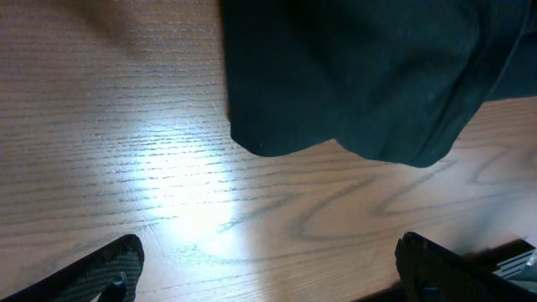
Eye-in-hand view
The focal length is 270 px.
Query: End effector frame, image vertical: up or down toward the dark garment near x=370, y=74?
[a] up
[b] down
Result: [a] up
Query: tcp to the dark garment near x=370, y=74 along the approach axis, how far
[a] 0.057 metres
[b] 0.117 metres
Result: [b] 0.117 metres
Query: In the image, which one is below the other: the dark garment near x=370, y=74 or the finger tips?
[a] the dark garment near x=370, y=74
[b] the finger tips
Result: [b] the finger tips
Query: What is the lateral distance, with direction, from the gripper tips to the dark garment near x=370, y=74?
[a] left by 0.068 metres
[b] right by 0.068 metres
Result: [b] right by 0.068 metres
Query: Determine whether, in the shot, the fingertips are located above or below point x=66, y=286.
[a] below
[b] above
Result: [b] above
